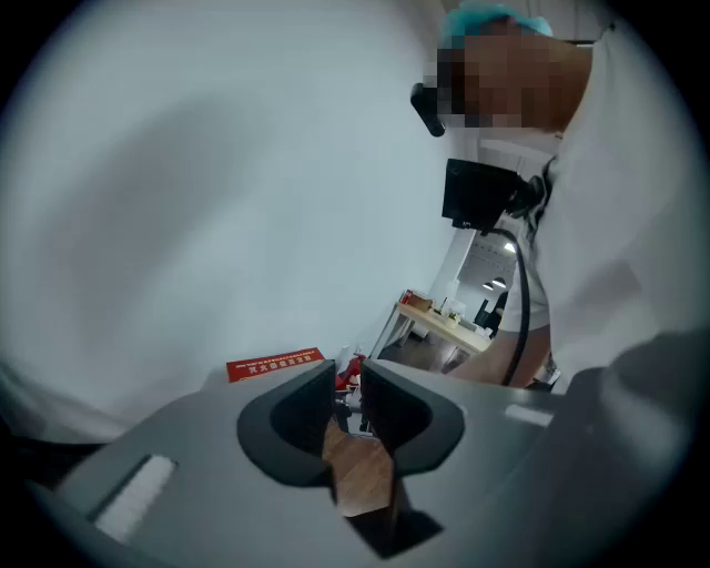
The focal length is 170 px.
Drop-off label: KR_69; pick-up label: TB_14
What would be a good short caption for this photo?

Gripper-camera view of a person in white leaning over

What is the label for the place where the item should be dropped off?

KR_69

How far from the camera would you say pixel (341,217) is?

49.3 cm

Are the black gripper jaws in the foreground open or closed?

Open

Not the pixel distance, the real one: how far is pixel (442,255) from the box at (275,363)?

172.6 cm

What's the z-distance of the box at (275,363) from the camera?

47.2 cm

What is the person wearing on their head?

A teal cap or head covering

